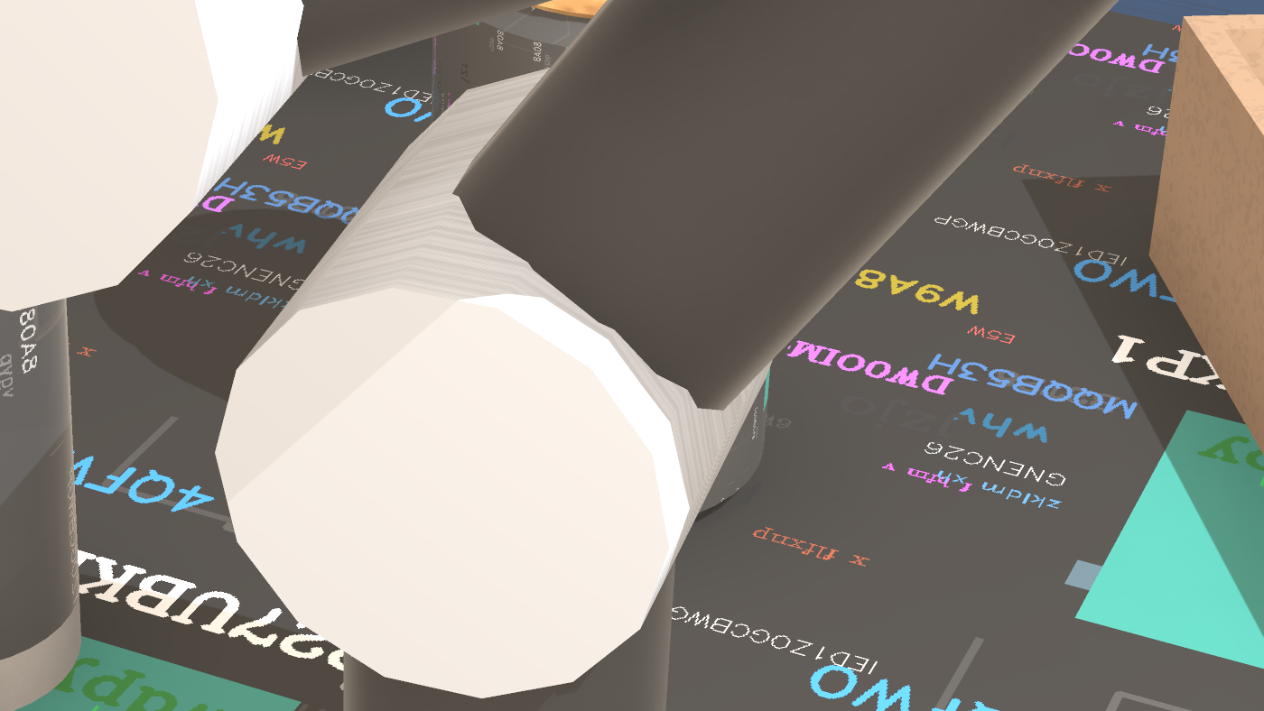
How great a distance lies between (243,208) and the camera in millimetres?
961

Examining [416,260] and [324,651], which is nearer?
[416,260]

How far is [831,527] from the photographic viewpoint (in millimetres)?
836

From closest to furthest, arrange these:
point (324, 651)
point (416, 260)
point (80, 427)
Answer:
point (416, 260) → point (324, 651) → point (80, 427)

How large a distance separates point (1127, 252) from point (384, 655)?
1.411 ft

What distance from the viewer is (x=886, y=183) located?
0.536 m

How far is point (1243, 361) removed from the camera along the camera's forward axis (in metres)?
0.886

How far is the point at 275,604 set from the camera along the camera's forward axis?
2.613ft

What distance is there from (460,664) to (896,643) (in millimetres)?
234

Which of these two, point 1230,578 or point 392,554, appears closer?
point 392,554

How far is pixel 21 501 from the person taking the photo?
732mm

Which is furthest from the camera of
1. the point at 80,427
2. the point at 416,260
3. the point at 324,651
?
the point at 80,427

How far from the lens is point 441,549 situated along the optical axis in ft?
1.866

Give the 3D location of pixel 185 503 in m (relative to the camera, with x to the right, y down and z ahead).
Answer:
(-0.110, 0.036, 0.832)

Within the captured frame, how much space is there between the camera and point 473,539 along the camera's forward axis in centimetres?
56.6

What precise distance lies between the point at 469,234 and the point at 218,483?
293 mm

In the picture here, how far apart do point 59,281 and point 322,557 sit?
122mm

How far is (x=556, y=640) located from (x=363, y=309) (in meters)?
0.067

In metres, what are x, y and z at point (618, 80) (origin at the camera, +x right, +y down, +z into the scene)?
(-0.002, -0.044, 0.540)

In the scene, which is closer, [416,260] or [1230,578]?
[416,260]

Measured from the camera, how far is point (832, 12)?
51.4 cm

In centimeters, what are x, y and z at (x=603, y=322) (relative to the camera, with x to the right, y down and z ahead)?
(-0.5, -0.5, 55.2)

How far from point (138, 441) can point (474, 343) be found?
1.065ft
